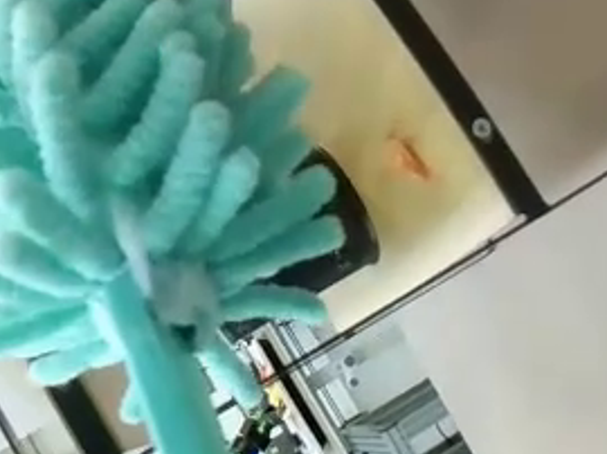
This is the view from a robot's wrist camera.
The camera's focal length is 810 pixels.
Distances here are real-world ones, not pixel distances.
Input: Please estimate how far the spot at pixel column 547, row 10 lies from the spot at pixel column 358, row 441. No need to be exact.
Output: Straight line: 223 cm.
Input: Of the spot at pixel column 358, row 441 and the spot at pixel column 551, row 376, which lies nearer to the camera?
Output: The closer one is the spot at pixel column 551, row 376.
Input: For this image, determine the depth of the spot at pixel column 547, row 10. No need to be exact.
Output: 47 cm or so.
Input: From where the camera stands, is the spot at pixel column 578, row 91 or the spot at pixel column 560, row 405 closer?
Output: It looks like the spot at pixel column 578, row 91 is nearer.
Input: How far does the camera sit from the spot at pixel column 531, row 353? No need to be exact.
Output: The camera is 75 cm from the spot at pixel column 531, row 353.
